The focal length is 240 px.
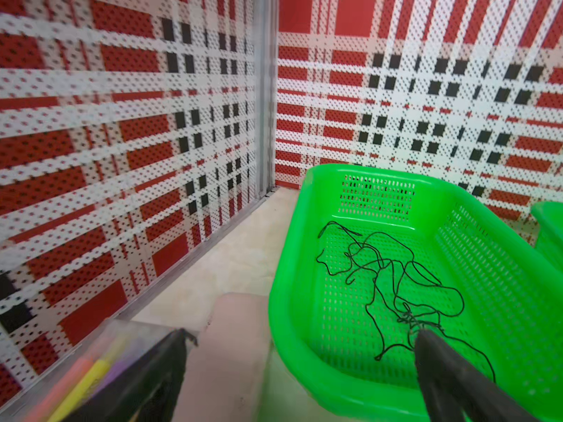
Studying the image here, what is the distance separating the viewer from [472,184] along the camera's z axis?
463 millimetres

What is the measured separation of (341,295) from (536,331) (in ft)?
0.61

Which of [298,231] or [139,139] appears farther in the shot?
[139,139]

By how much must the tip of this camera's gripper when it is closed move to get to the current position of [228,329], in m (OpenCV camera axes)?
(-0.056, 0.054, 0.132)

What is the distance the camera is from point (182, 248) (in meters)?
0.42

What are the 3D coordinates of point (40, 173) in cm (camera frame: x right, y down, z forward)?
(-21.2, -3.1, 22.7)

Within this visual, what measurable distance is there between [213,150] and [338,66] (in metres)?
0.29

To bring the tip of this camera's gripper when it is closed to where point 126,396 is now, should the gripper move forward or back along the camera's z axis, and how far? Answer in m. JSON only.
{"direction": "back", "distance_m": 0.023}

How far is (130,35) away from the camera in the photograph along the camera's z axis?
10.51 inches

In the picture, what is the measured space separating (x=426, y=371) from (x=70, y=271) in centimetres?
33.1

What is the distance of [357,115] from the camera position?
1.614ft

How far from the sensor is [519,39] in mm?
345

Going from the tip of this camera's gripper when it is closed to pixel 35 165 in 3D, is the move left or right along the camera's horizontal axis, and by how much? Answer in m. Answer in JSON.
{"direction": "left", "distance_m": 0.219}

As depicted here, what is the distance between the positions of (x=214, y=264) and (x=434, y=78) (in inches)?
19.08

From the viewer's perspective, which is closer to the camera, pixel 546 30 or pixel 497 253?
pixel 497 253

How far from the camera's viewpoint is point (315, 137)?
545 millimetres

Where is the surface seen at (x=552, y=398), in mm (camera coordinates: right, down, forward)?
(220, 142, 176)

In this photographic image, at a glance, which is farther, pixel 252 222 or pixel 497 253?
pixel 252 222

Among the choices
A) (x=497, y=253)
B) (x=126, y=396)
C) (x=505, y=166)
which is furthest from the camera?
(x=505, y=166)

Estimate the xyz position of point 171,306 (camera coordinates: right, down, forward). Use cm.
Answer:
(-12.7, 10.3, 28.8)

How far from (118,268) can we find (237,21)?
0.41 m

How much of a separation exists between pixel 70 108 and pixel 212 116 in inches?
7.95

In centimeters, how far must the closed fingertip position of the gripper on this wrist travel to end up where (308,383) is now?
5.9

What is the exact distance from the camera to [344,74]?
0.47 m

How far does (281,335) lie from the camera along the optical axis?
15.5 centimetres

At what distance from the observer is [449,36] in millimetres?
379

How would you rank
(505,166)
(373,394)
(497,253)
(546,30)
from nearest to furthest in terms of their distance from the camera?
(373,394)
(497,253)
(546,30)
(505,166)
